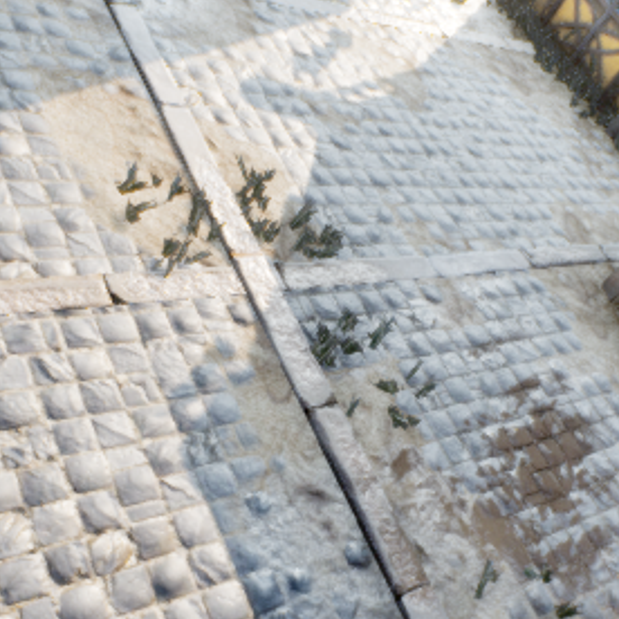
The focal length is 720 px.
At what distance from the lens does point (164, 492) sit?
4.33 meters

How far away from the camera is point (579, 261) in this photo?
8.16 meters

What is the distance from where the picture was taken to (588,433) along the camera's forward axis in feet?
20.8

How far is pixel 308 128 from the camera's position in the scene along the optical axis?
24.6 ft

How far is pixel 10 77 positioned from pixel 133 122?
3.23 ft

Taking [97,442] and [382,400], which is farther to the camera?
[382,400]

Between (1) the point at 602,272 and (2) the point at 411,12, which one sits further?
(2) the point at 411,12

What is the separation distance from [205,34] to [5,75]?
235 centimetres

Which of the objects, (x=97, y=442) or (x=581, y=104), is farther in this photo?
(x=581, y=104)

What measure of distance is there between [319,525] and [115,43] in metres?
4.89

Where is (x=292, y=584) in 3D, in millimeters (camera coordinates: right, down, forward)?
(-97, 1701, 4266)

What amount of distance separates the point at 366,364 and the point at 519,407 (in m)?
1.51

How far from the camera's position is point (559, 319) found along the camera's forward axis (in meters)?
7.28

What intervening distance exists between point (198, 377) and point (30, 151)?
2240 millimetres

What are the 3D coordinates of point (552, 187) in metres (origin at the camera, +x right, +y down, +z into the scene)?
(3.06, -1.48, 9.03)

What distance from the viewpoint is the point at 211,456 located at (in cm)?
462

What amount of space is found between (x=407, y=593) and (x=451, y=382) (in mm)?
2045

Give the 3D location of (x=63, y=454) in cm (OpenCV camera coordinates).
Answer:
(-144, 87, 423)

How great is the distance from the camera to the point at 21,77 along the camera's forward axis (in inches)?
243

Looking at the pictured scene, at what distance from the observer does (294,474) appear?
4787 millimetres

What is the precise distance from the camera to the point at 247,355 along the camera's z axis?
5.28m

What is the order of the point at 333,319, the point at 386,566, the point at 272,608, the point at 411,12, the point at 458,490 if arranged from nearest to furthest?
1. the point at 272,608
2. the point at 386,566
3. the point at 458,490
4. the point at 333,319
5. the point at 411,12

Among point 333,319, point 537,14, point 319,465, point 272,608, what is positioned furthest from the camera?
point 537,14
